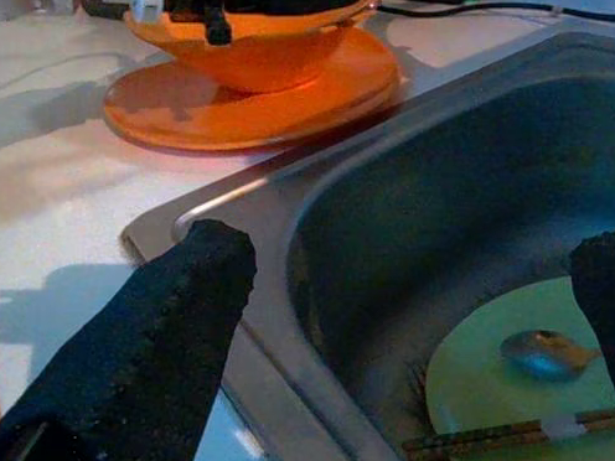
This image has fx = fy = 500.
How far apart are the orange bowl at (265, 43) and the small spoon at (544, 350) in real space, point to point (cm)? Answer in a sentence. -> The actual distance between the orange bowl at (265, 43) and the small spoon at (544, 350) is close to 28.1 cm.
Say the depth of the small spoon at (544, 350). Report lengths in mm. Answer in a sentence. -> The camera is separated from the small spoon at (544, 350) by 354 mm.
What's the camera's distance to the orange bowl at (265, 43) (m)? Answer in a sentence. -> The distance from the camera to the orange bowl at (265, 43) is 0.311 m.
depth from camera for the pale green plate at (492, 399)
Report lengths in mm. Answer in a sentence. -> In this image, the depth of the pale green plate at (492, 399) is roughly 338 mm.
